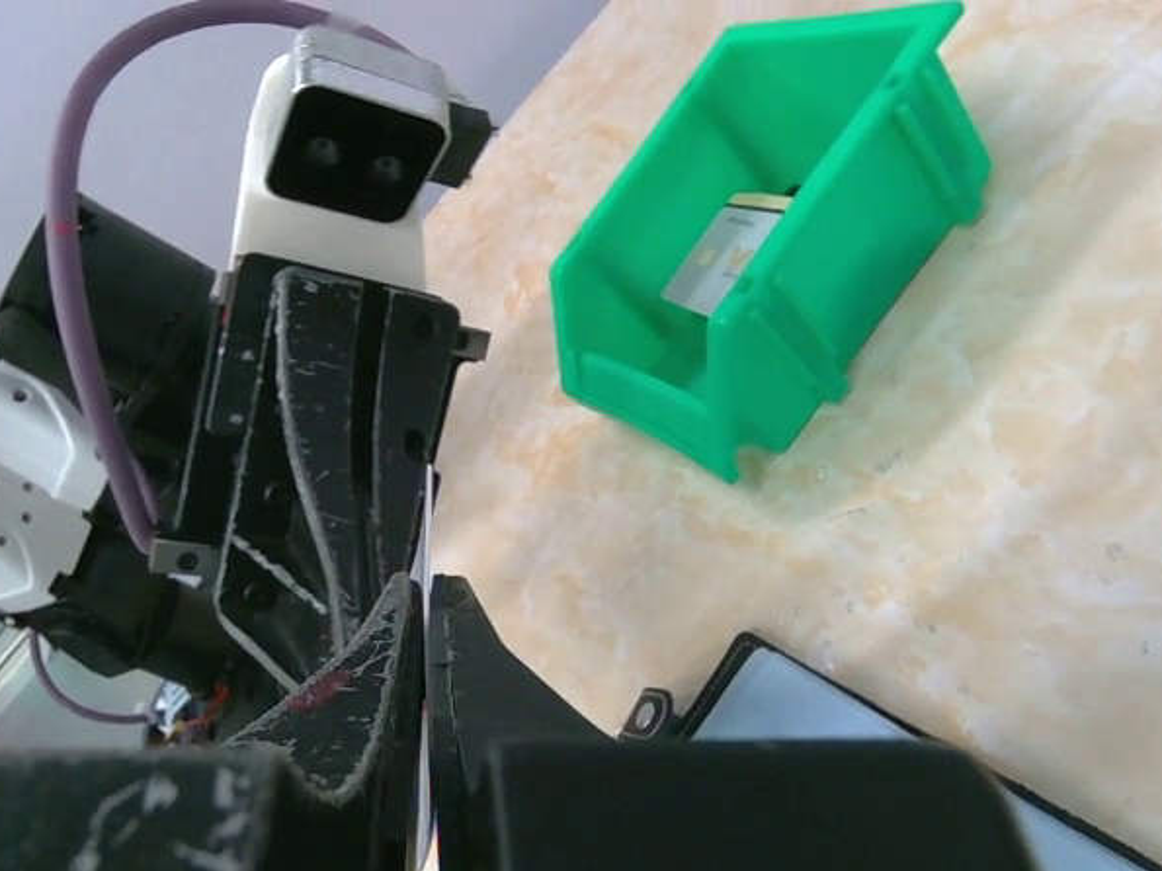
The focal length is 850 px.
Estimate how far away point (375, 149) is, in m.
0.220
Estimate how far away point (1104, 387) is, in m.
0.273
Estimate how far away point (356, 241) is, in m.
0.238
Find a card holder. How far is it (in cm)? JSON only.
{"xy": [655, 721], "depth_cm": 30.2}
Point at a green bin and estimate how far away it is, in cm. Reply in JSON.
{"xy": [817, 116], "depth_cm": 37.2}
